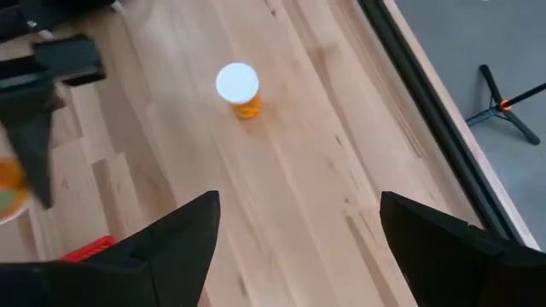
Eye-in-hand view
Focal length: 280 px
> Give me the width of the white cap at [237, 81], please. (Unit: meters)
Best guess: 0.044 m.
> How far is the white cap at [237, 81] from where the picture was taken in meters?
0.291 m, roughly.
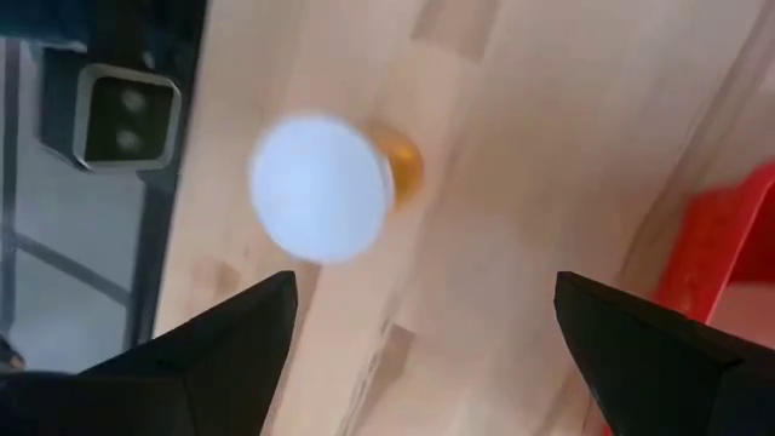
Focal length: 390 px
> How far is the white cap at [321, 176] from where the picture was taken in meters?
0.117 m, roughly.
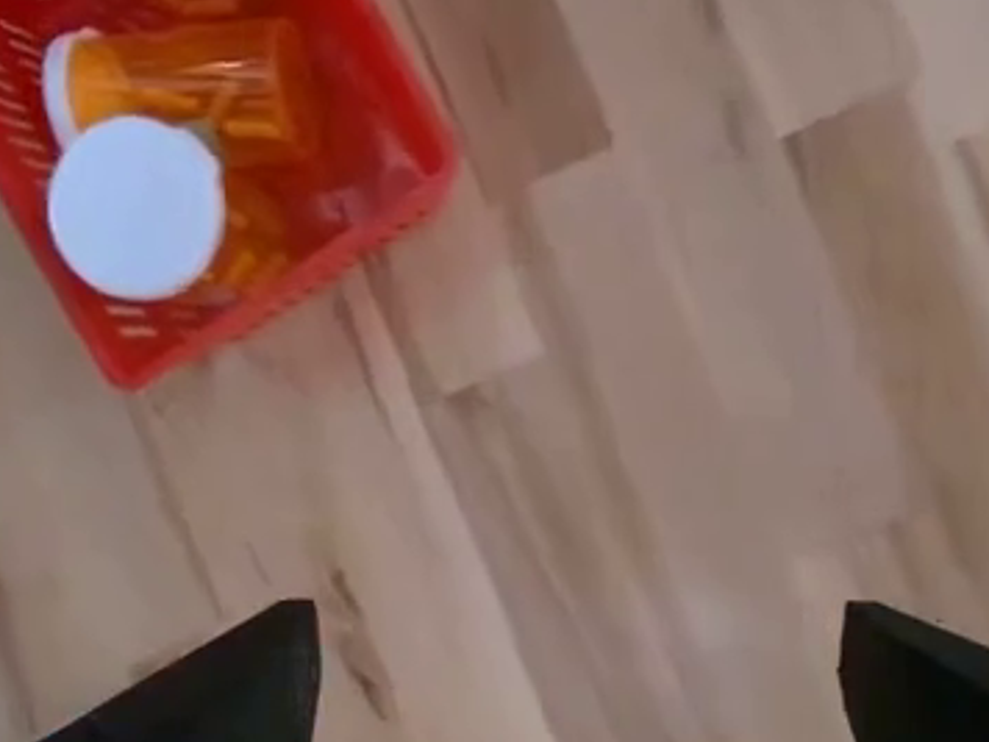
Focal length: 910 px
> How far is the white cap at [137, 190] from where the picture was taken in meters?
0.227 m, roughly.
